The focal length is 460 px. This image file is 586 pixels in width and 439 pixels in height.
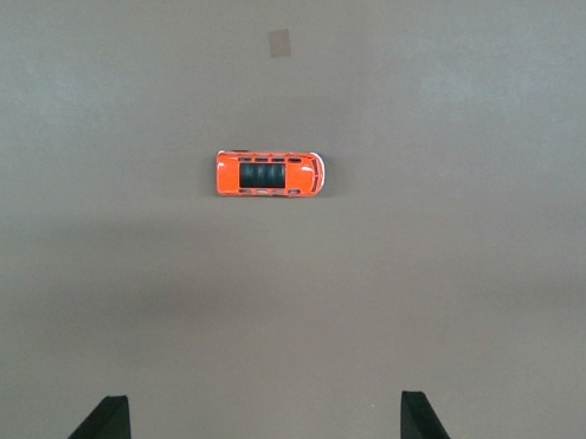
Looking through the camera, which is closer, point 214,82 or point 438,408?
point 214,82

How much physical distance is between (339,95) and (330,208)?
134 mm

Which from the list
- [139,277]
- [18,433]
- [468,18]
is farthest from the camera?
[18,433]

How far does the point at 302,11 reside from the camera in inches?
20.51

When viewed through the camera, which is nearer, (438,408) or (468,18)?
(468,18)

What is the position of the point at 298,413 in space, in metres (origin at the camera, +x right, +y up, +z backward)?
(0.008, -0.261, -0.610)

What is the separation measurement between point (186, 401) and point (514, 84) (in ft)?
1.88

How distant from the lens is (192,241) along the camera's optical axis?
0.57m

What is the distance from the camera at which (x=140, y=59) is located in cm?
53.6

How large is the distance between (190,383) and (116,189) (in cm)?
27.1

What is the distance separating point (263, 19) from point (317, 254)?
28.3 centimetres

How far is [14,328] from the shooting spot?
23.68 inches

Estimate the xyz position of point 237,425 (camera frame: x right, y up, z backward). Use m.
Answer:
(-0.075, -0.280, -0.616)

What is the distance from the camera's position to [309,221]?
564 mm

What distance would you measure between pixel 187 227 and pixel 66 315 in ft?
0.66

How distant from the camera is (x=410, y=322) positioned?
582mm

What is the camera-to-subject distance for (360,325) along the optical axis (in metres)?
0.58

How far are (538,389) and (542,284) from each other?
0.15 metres

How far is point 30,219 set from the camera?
575 millimetres

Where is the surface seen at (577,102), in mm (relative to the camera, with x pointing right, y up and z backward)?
(330, 136, -528)

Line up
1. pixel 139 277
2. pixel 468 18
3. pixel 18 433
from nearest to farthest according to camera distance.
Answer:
pixel 468 18 → pixel 139 277 → pixel 18 433

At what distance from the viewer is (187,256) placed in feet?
1.89
